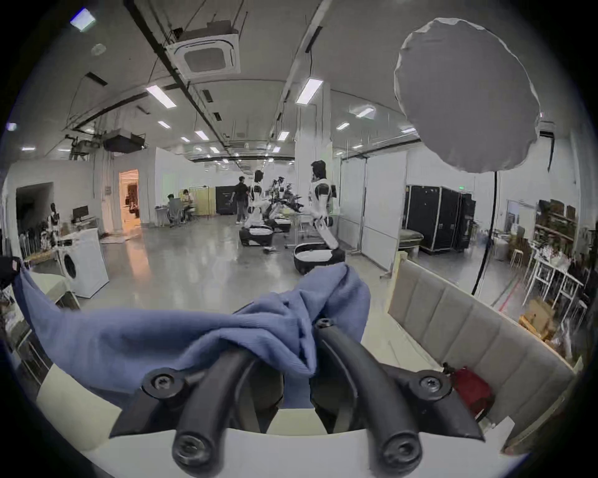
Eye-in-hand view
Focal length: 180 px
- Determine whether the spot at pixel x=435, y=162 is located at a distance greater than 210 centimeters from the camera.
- yep
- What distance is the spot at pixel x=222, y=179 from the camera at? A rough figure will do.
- 724 centimeters
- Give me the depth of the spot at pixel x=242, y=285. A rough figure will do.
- 215 centimeters
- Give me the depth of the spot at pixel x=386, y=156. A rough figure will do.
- 227 centimeters
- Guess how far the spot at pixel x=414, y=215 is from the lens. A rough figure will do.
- 356 centimeters
